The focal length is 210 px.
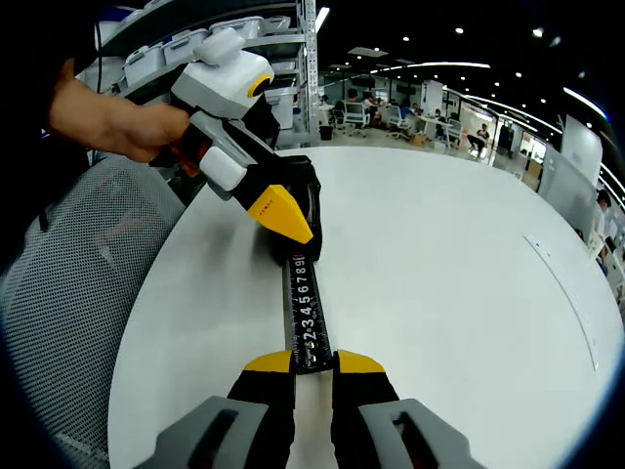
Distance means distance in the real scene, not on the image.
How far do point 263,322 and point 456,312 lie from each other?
0.16 metres

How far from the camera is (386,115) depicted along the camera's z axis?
403.6cm

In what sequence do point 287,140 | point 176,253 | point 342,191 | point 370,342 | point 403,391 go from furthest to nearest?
point 287,140 → point 342,191 → point 176,253 → point 370,342 → point 403,391

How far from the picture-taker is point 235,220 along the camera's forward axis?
26.6 cm

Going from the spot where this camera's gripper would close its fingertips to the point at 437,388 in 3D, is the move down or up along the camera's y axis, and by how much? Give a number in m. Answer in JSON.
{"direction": "down", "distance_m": 0.034}

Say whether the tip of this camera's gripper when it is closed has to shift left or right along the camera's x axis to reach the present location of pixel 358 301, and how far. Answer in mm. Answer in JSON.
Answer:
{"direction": "right", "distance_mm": 31}

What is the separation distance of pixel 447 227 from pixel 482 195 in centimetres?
21.7

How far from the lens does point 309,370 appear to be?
106 mm

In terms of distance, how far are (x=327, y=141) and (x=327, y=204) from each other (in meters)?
3.81

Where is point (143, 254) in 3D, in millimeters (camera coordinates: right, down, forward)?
(-239, 8, 214)

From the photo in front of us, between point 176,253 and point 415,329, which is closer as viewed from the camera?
point 415,329

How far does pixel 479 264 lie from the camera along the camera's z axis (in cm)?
17.8

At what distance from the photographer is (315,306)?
0.14 m

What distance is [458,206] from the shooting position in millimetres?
281

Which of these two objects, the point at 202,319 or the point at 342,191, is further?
the point at 342,191

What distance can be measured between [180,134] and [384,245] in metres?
0.22

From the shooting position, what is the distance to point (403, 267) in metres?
0.18

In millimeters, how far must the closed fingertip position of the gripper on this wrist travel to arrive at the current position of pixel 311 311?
24

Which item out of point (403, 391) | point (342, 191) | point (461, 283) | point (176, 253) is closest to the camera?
point (403, 391)

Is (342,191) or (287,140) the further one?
(287,140)

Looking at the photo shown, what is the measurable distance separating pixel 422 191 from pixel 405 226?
131 millimetres

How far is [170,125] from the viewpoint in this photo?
11.0cm

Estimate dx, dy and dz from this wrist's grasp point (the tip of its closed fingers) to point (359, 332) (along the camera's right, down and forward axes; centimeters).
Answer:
(2.8, -0.1, 1.4)

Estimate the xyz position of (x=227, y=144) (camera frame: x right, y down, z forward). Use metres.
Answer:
(-0.066, -0.078, 0.130)

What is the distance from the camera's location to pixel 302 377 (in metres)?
0.12

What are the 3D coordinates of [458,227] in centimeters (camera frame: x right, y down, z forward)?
(19.7, -3.0, 23.4)
